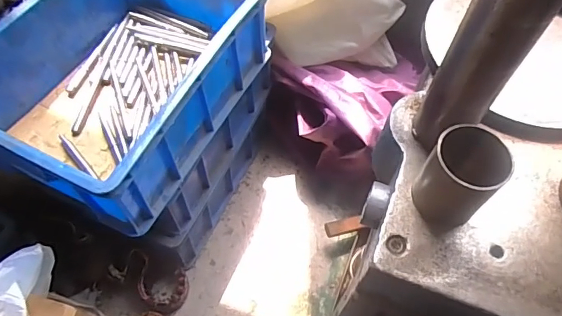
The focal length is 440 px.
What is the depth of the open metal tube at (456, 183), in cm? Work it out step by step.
Opposite edges: (500, 137), (421, 217)
Actual span ≈ 11.1 cm
Apparent span = sqrt((500 - 421)^2 + (217 - 137)^2) = 112 px
Distance = focal length * actual span / apparent span = 440 * 11.1 / 112 = 43.6 cm
